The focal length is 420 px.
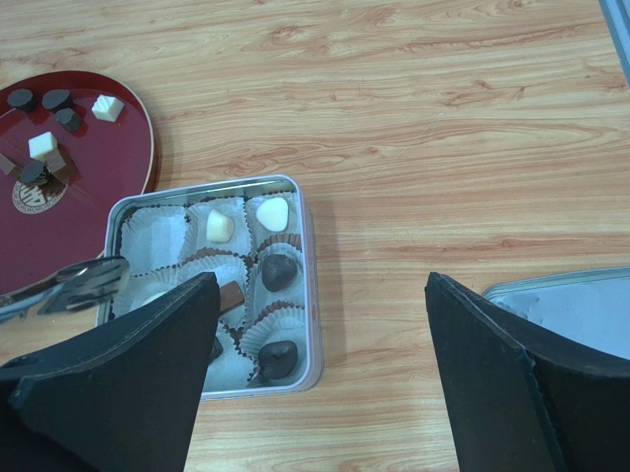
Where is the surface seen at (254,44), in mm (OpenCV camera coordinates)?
(-75, -238, 522)

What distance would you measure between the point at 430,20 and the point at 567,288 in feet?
1.108

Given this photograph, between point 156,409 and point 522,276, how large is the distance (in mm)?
347

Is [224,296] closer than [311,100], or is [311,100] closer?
[224,296]

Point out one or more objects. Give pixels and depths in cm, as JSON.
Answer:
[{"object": "tin lid", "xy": [618, 314], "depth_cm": 34.0}, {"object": "red plate", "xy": [120, 147], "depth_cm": 49.2}, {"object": "grey tin", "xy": [308, 295], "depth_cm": 33.9}]

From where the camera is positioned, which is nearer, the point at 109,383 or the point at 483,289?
the point at 109,383

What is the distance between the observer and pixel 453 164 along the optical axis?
417 millimetres

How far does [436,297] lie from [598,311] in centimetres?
29.1

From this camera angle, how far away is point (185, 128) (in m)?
0.490

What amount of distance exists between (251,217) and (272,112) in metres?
0.146

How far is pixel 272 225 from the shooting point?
1.299ft

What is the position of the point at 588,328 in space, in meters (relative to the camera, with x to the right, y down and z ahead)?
(0.225, 0.076, 0.340)

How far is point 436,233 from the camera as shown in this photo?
1.290ft

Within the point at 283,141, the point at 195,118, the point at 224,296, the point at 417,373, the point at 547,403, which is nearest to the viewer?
the point at 547,403

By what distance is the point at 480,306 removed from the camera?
0.105 metres

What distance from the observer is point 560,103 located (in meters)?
0.423

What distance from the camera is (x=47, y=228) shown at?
1.530 ft

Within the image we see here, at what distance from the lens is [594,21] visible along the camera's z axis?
1.488 ft
